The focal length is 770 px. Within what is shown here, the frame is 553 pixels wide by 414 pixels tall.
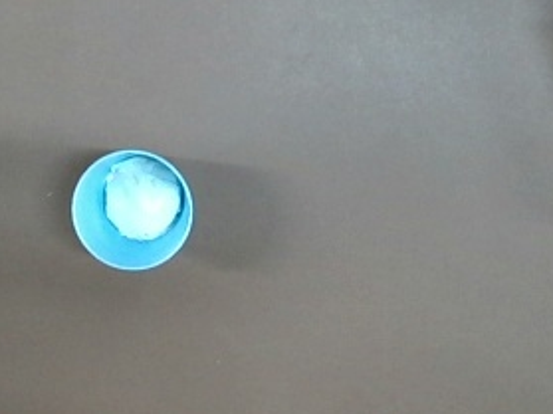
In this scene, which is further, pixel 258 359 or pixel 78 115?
pixel 258 359

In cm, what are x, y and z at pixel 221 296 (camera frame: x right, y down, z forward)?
(-4.3, 6.6, 57.8)

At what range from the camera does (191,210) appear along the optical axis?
0.55 m

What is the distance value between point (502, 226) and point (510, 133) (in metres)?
0.07

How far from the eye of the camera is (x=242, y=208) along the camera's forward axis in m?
0.57

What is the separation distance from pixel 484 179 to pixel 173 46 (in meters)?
0.24

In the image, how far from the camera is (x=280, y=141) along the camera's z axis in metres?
0.56

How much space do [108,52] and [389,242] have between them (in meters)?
0.25

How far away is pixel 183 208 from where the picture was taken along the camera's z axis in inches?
21.70

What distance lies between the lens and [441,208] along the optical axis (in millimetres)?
574

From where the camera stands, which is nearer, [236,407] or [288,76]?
[288,76]

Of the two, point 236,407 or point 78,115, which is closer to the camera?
point 78,115

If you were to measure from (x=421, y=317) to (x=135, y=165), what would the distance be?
238mm

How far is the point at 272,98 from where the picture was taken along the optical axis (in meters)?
0.56

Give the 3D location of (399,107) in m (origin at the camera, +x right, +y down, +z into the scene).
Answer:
(0.087, -0.072, 0.560)

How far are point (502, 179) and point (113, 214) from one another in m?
0.28

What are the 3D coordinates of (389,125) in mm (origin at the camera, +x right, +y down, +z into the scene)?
(80, -59, 562)

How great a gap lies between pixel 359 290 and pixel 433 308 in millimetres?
55

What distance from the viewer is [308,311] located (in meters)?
0.58

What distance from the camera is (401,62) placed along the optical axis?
21.85 inches

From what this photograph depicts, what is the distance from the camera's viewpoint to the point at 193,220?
0.57m
